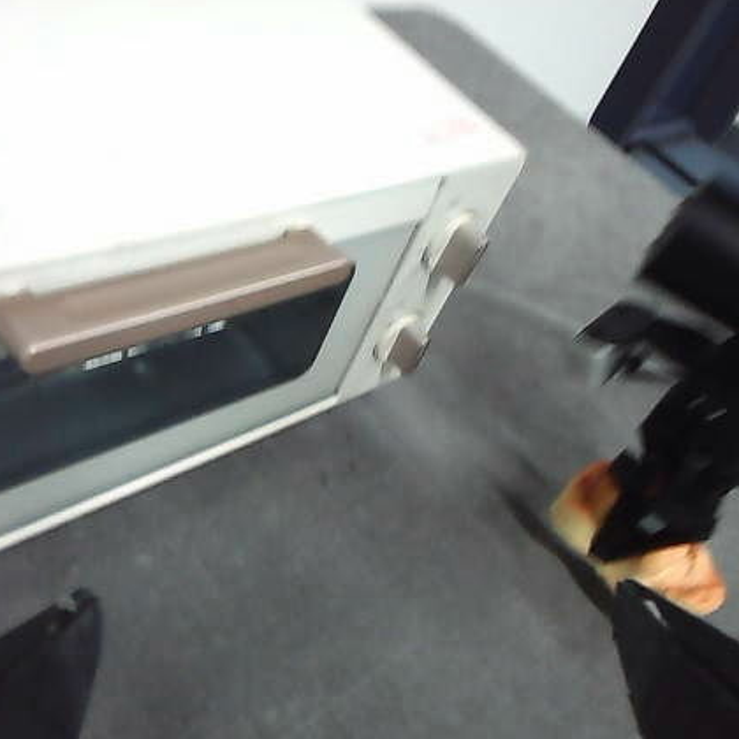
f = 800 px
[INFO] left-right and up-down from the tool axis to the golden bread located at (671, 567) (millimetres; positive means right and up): 175, -168
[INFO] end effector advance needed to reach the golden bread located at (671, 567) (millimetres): 290
